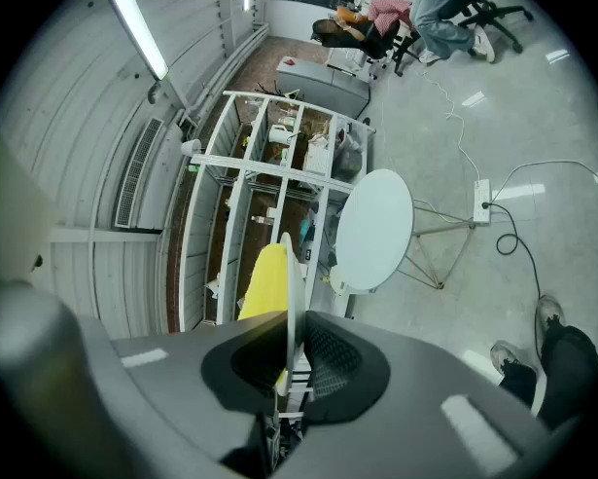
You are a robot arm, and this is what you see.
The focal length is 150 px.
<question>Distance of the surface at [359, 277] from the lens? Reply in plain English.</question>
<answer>Along the camera's viewing axis, the surface at [359, 277] is 20.5 in out.</answer>
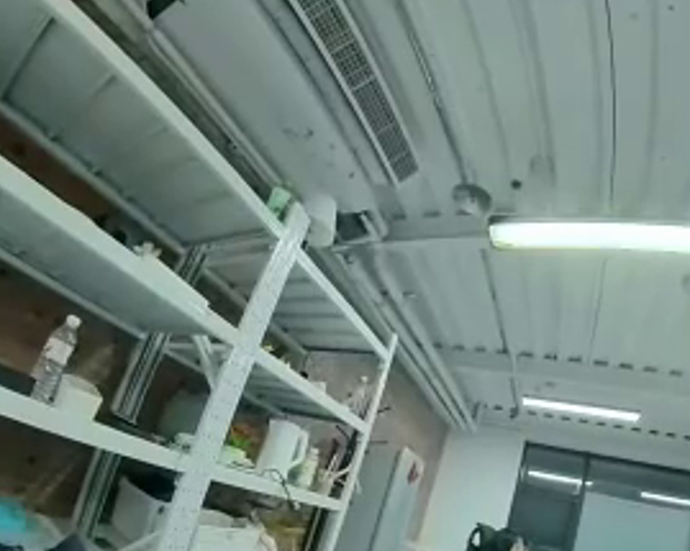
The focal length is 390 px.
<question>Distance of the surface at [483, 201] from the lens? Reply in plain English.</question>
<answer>Along the camera's viewing axis, the surface at [483, 201] is 69.6 in out.</answer>
